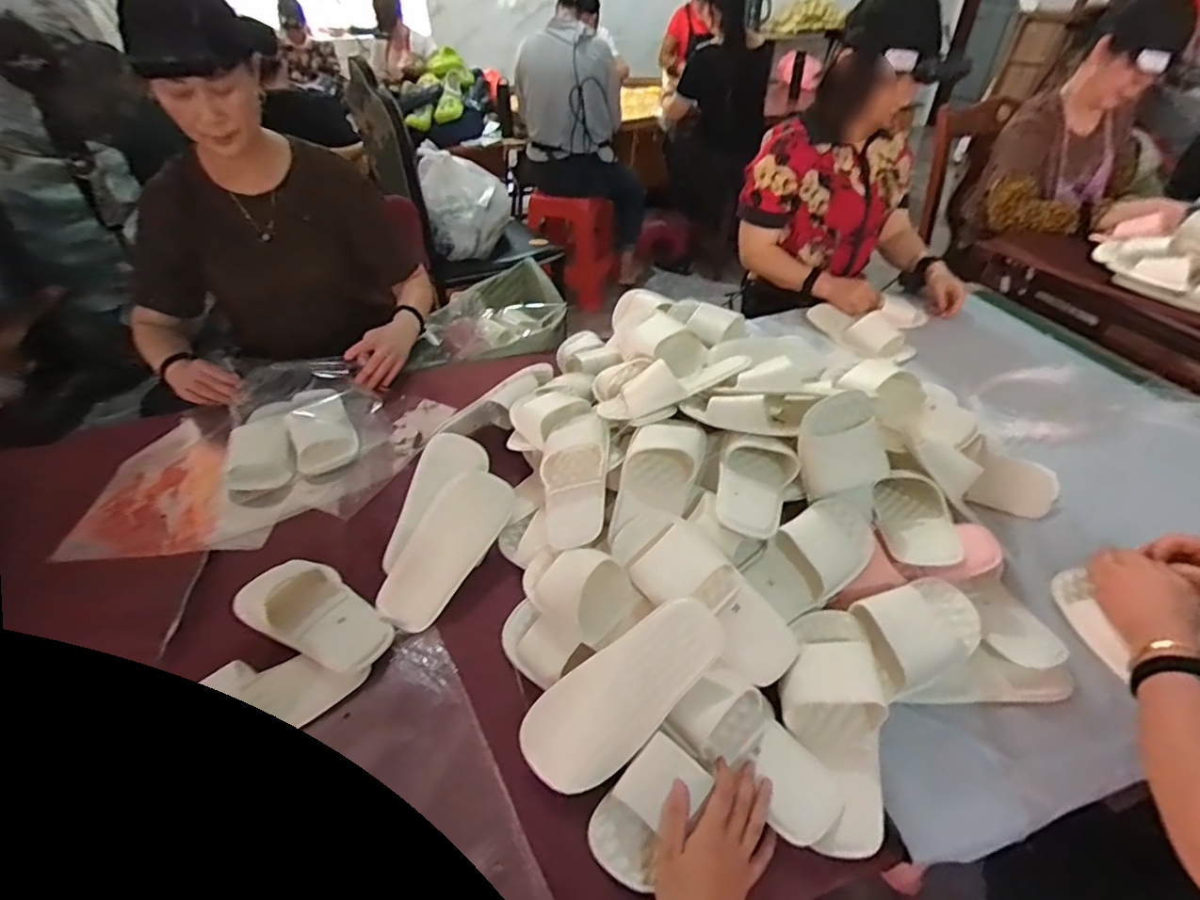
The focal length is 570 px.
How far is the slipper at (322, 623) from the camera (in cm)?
72.9
